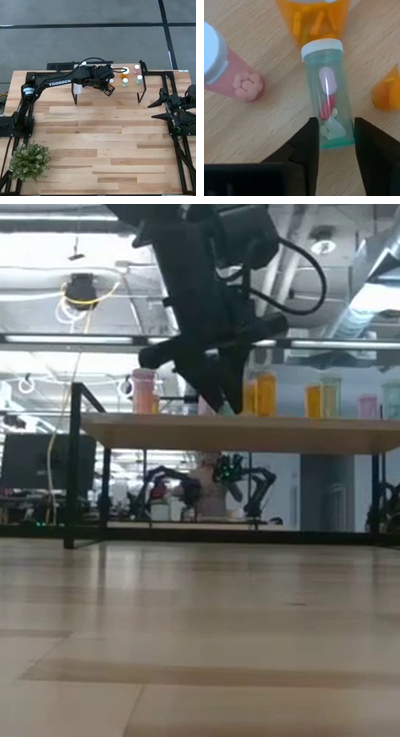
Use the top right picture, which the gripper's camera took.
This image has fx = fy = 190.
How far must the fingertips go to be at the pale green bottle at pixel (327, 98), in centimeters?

1.9 centimeters

